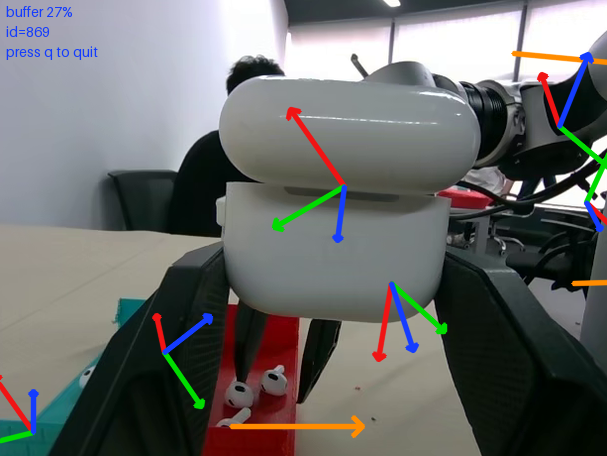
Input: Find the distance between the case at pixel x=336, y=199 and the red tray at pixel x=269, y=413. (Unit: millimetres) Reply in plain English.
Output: I'd say 198 mm.
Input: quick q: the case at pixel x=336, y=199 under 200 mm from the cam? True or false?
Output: True
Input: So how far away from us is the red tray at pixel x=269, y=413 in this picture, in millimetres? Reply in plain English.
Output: About 239 mm from the camera.
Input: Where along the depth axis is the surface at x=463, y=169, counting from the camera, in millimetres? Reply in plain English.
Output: I'd estimate 77 mm.
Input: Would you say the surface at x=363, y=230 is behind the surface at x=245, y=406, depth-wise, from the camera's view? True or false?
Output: False
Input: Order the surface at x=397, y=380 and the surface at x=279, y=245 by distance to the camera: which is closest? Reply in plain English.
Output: I'd say the surface at x=279, y=245.
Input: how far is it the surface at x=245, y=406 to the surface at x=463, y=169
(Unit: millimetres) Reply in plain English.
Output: roughly 212 mm
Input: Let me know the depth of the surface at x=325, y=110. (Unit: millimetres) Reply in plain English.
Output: Roughly 74 mm.
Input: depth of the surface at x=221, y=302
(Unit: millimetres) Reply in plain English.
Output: 87 mm, roughly.
